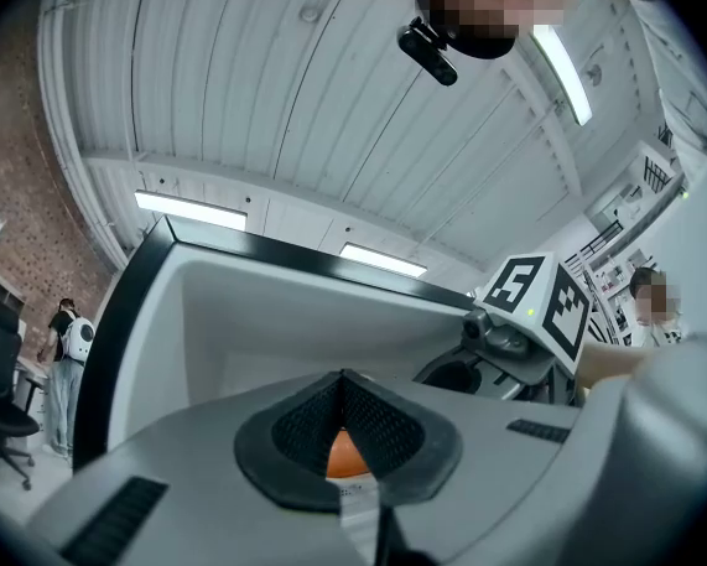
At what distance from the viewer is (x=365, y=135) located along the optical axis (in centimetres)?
131.5

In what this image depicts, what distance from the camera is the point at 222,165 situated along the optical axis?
1.300m

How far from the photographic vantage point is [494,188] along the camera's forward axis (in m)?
1.762

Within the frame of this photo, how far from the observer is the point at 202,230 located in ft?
0.294

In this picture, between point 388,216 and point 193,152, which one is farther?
point 388,216

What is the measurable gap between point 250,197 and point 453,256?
8.733ft

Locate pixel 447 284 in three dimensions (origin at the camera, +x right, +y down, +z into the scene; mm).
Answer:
(1765, 24, 3342)

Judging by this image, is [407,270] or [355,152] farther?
[407,270]

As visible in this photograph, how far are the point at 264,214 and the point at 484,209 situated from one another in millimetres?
2637

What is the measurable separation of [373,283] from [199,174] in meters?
1.901

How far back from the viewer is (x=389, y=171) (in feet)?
5.269

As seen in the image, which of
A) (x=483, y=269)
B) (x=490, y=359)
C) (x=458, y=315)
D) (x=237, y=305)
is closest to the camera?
(x=237, y=305)

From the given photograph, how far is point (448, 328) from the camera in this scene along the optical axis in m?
0.184

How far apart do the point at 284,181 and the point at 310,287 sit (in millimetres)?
1857

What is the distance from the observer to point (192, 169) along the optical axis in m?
1.120

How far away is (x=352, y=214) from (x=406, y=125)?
0.944 meters

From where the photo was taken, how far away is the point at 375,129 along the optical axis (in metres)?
1.278

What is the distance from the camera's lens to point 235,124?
1.055m

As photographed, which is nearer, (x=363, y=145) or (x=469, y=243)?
(x=363, y=145)

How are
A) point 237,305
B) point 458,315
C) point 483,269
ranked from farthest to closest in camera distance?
point 483,269
point 458,315
point 237,305

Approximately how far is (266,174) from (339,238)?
1.114m

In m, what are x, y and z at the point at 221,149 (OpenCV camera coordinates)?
(-1.132, -1.177, 1.187)

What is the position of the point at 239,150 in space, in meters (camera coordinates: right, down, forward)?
(-0.964, -1.156, 1.242)
